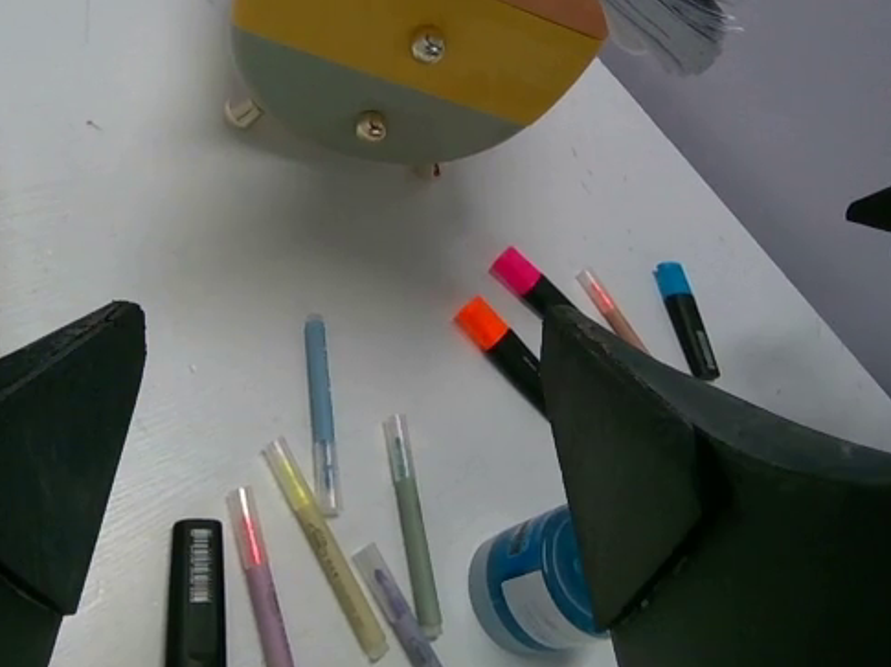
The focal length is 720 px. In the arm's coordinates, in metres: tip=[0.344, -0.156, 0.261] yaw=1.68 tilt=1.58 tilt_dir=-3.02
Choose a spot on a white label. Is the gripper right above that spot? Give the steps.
White label: pixel (535, 612)
Where the gripper would land: (116, 594)
Error right in the picture ≈ 0.195 m
Error up in the picture ≈ 0.004 m
Picture right, in the arm's axes = (cos(yaw), sin(yaw)) = (cos(1.68), sin(1.68)) = (-0.109, 0.994)
Picture up, in the arm's axes = (-sin(yaw), cos(yaw)) = (-0.994, -0.109)
Move = error right × picture right + error up × picture up = 0.195 × (-0.109, 0.994) + 0.004 × (-0.994, -0.109) = (-0.025, 0.193) m
New position = tip + move = (0.344, -0.156) + (-0.025, 0.193) = (0.319, 0.037) m
Length of the move = √((-0.025)² + 0.193²) = 0.195 m
Lined up (within 0.02 m)? 0.195 ≥ 0.02, so no
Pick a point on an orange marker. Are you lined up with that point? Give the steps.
Orange marker: pixel (482, 324)
Where the gripper would land: (116, 594)
Error right in the picture ≈ 0.201 m
Error up in the picture ≈ 0.192 m
Picture right, in the arm's axes = (cos(yaw), sin(yaw)) = (cos(1.68), sin(1.68)) = (-0.109, 0.994)
Picture up, in the arm's axes = (-sin(yaw), cos(yaw)) = (-0.994, -0.109)
Move = error right × picture right + error up × picture up = 0.201 × (-0.109, 0.994) + 0.192 × (-0.994, -0.109) = (-0.213, 0.179) m
New position = tip + move = (0.344, -0.156) + (-0.213, 0.179) = (0.131, 0.023) m
Length of the move = √((-0.213)² + 0.179²) = 0.278 m
Lined up (within 0.02 m)? 0.278 ≥ 0.02, so no
